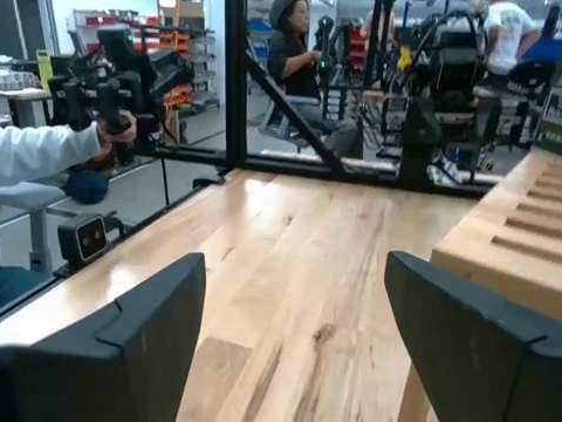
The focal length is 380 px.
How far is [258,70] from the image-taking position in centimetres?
73.2

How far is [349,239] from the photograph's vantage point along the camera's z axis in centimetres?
52.7

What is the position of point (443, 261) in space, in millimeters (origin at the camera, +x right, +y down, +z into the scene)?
(62, 19, 148)

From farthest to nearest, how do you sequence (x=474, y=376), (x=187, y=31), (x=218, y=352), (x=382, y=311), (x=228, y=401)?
1. (x=187, y=31)
2. (x=382, y=311)
3. (x=218, y=352)
4. (x=228, y=401)
5. (x=474, y=376)

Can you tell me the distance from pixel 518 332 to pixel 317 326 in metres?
0.307

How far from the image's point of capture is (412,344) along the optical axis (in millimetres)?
93

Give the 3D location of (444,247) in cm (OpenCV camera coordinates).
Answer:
(6.3, 1.4, 15.0)

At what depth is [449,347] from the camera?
79mm

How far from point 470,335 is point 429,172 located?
697 mm

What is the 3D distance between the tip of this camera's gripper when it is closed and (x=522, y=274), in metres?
0.083

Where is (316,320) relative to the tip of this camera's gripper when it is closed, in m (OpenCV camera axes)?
(0.029, 0.086, 0.256)

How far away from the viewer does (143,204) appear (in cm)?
259.0

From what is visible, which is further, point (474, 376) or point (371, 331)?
point (371, 331)

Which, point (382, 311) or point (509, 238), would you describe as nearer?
point (509, 238)

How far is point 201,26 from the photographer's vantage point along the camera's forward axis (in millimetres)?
4555

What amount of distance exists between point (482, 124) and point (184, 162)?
1.955 ft

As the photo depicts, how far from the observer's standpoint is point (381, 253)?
496 millimetres

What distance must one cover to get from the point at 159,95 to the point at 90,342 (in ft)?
2.863

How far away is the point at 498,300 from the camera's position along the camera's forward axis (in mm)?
77

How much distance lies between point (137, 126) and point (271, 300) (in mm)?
624

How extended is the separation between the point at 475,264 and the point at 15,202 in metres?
0.864

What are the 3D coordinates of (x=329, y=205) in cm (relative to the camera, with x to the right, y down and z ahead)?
(8.0, -0.9, 63.9)

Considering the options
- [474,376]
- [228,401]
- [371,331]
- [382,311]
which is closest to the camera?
[474,376]

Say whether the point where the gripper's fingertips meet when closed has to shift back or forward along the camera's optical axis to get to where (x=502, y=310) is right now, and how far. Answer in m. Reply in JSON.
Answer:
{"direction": "back", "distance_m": 0.037}

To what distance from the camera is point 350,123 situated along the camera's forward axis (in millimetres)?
2362

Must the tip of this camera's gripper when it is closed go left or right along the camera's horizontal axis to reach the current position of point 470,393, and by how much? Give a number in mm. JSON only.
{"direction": "right", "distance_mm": 31}

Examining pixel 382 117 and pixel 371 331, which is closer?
pixel 371 331
